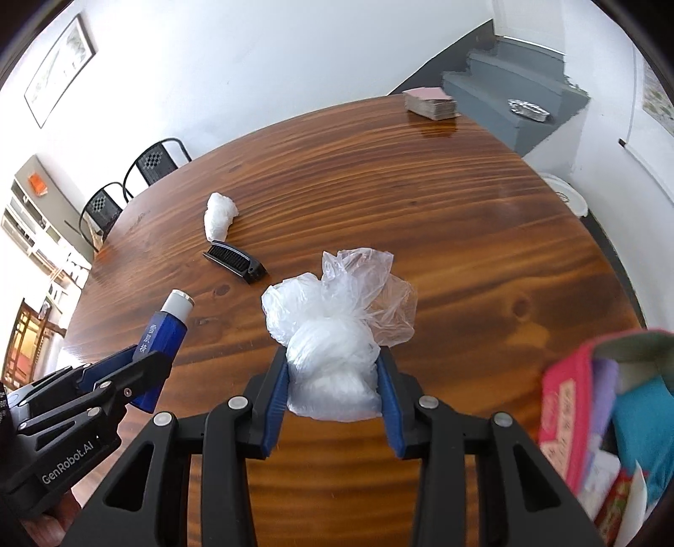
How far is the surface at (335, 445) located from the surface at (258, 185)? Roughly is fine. about 15 inches
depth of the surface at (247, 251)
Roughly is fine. about 12 inches
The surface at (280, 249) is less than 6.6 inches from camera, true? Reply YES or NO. NO
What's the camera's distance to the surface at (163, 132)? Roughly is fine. about 57 inches
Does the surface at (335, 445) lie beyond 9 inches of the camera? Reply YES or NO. NO
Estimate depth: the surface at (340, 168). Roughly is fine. about 14 inches
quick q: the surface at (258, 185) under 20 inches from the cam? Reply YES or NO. YES
